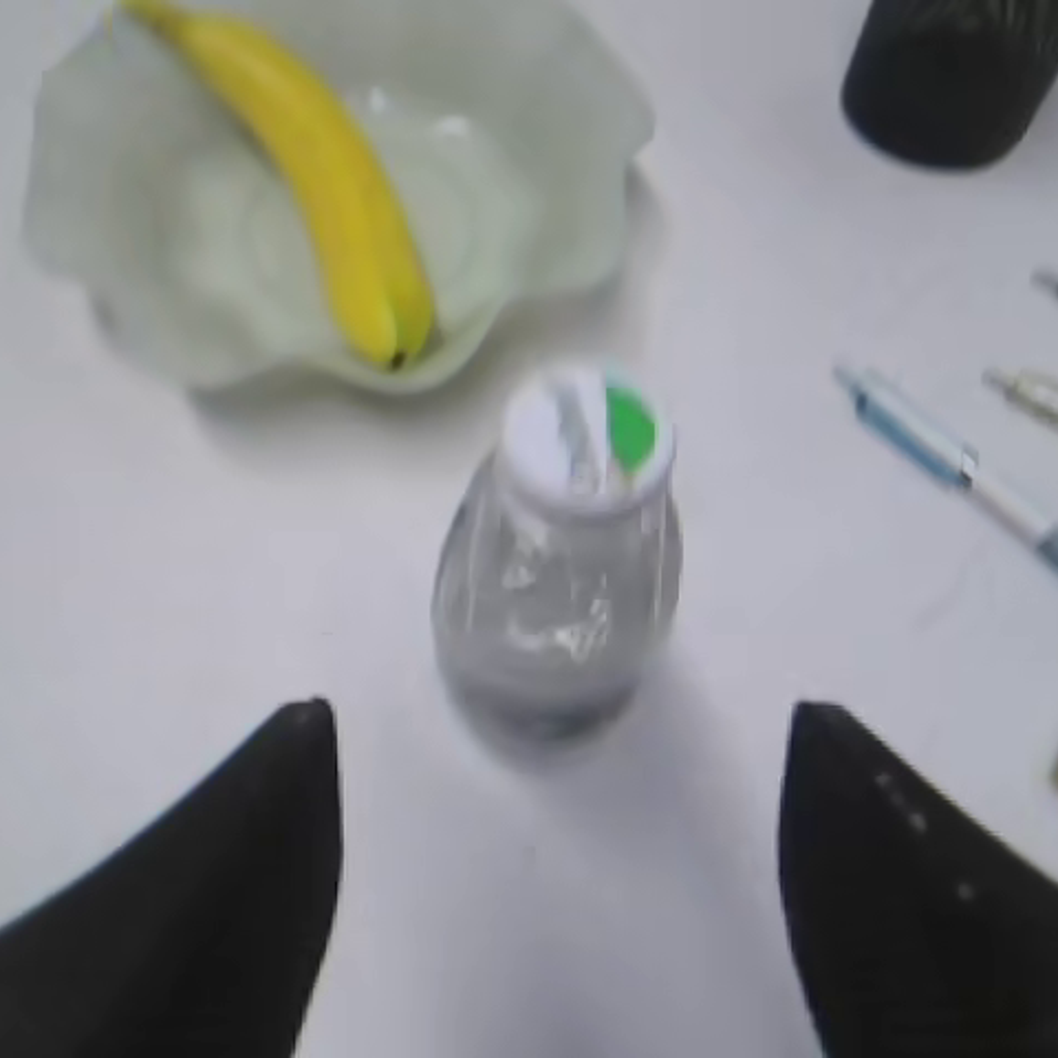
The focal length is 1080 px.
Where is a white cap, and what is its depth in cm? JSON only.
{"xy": [587, 446], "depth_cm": 18.5}
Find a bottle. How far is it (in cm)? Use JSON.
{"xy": [563, 552], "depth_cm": 20.1}
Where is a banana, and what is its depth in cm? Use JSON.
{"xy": [298, 120], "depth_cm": 38.8}
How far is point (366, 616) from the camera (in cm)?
34.7
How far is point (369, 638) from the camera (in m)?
0.344
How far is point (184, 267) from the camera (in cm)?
39.4
